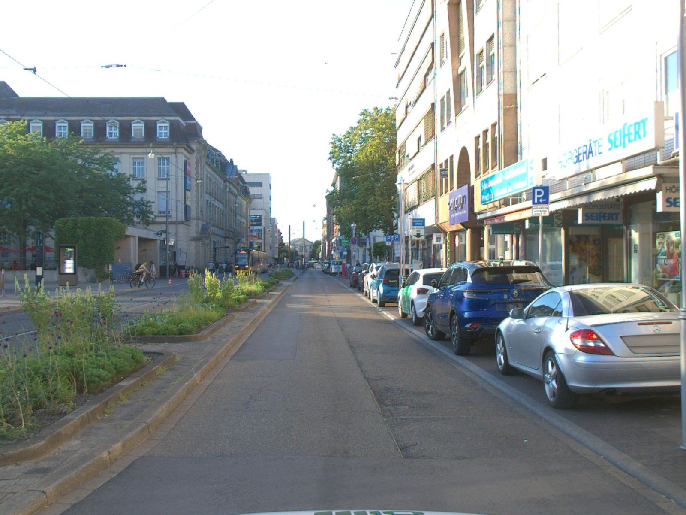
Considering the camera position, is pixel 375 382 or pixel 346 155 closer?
pixel 375 382

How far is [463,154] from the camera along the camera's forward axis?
33.0m

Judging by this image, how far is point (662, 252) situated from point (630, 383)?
10.1 metres

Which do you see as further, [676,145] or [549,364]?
[676,145]

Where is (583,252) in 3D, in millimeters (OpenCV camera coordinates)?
(7250, -147, 20992)

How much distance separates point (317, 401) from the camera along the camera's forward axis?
820cm

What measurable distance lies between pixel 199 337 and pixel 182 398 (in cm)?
524

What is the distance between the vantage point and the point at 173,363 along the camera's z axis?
33.0 ft

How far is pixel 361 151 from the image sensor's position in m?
70.3

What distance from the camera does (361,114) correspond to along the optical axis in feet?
234

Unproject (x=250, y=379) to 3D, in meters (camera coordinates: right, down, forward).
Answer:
(-1.27, 1.61, 9.55)

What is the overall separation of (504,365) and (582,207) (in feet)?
25.3

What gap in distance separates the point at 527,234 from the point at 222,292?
11126mm

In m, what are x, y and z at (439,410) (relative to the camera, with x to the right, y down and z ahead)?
(1.09, 1.64, 7.83)

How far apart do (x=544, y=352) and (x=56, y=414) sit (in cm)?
538

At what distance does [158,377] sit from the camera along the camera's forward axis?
355 inches

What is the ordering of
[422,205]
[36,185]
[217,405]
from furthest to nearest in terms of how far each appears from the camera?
[36,185]
[422,205]
[217,405]

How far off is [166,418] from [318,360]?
484cm

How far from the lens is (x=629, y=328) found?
23.6 ft

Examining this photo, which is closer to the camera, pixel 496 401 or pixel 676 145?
pixel 496 401

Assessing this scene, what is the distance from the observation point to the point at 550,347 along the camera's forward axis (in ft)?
26.8

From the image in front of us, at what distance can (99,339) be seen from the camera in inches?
374

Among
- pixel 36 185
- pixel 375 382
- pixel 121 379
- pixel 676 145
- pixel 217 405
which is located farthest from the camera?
pixel 36 185
